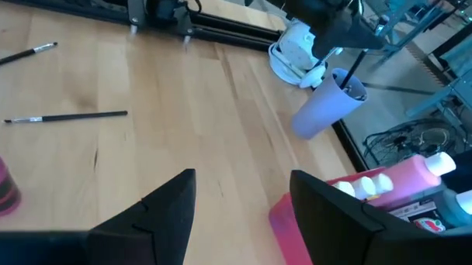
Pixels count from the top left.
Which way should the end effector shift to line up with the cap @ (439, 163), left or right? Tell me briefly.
Right, as far as I can tell.
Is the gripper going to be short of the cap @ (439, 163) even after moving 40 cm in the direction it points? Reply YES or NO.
NO
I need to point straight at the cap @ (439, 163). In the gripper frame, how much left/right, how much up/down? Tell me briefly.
You'd move 29 cm to the right and 10 cm down.
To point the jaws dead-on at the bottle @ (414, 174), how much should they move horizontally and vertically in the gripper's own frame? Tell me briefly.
Shift 26 cm to the right and 12 cm down.
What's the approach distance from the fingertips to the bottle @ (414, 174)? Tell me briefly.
22 cm forward.
